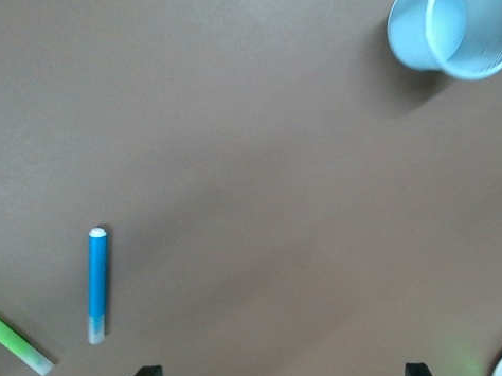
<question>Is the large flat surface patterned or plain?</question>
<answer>Plain, brownish grey</answer>
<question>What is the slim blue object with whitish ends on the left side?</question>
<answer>It looks like a marker pen</answer>
<question>how far till the fingertips are even with the blue cup near (462, 18)
(in millimetres) Tell me briefly.</question>
<answer>Looks like 258 mm.</answer>
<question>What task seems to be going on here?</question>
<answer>The gripper seems to be getting ready to pick up the markers, perhaps to put them in the cup.</answer>
<question>Using the camera on my hand, how far up or down is the blue cup near (462, 18) from where I point in millimetres? Tell me briefly.</question>
<answer>Offset is 229 mm up.</answer>
<question>What direction, left or right, puts the gripper in line with the blue cup near (462, 18)? Tell me briefly.</question>
<answer>That's right.</answer>
